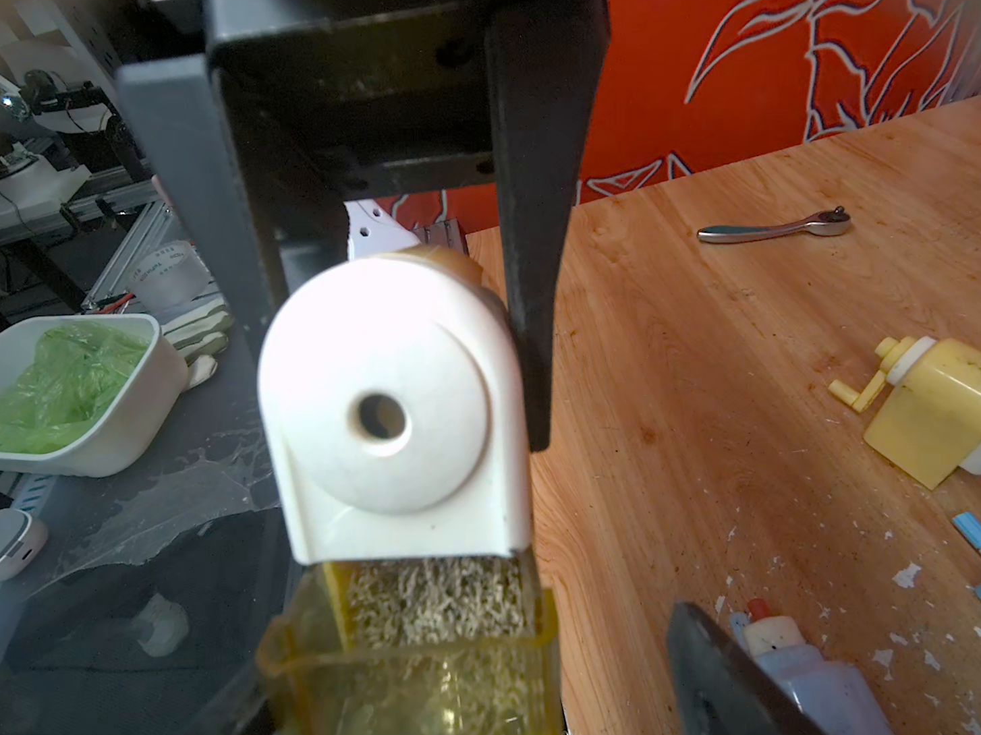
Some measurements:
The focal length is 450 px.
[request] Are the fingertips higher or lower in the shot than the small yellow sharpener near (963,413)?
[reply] lower
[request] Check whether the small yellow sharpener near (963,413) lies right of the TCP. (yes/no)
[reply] yes
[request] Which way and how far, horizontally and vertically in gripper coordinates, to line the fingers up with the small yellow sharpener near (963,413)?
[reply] right: 285 mm, down: 55 mm
